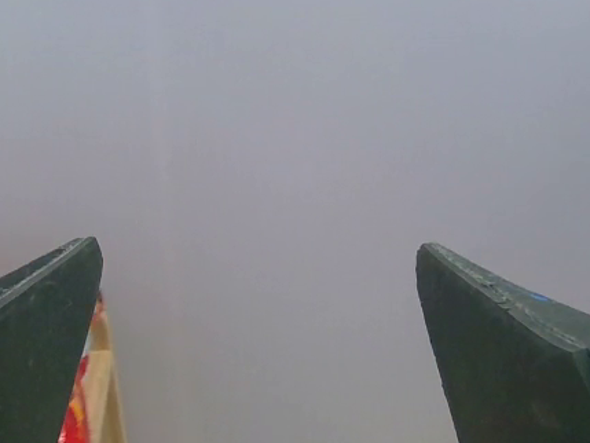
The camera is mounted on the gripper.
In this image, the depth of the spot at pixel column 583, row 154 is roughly 65.6 cm.
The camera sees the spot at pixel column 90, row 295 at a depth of 14.1 cm.
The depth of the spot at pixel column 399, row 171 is 59.8 cm.
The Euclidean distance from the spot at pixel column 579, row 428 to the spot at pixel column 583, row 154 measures 66.2 cm.
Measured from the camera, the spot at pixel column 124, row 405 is 59.3 cm away.
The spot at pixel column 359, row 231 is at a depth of 60.7 cm.
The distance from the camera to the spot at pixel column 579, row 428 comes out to 7.8 cm.
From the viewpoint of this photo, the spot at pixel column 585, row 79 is 62.4 cm away.
